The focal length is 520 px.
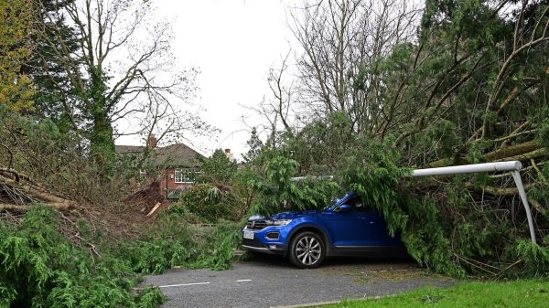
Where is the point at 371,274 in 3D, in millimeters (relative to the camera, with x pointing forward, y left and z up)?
(9820, -1841, -2281)

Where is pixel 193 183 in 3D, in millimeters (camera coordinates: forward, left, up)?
(21109, 3288, -1189)

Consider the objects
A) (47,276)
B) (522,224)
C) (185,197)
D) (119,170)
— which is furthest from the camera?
(185,197)

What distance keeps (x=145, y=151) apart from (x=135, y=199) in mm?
8519

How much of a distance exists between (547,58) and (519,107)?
102 centimetres

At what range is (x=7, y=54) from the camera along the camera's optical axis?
70.1 feet

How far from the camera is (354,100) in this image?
44.7 ft

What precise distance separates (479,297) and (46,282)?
535 cm

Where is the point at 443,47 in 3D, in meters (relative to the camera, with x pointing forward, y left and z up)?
(10.95, -3.56, 2.24)

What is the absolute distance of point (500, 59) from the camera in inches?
388

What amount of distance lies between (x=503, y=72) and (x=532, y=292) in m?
4.32

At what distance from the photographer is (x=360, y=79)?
11.9m

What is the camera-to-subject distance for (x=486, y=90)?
10.0 meters

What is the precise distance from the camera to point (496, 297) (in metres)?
6.68

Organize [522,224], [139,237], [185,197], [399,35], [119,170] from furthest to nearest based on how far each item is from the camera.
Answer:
[399,35], [185,197], [119,170], [139,237], [522,224]

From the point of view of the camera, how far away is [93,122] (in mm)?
25625

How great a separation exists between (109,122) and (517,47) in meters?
20.6

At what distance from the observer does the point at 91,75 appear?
26.6m

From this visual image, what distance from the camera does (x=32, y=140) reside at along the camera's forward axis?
33.4 feet

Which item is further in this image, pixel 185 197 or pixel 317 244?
pixel 185 197

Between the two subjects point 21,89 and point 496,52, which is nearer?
point 496,52

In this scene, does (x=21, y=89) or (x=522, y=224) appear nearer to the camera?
(x=522, y=224)

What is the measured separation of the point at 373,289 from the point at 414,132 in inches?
160
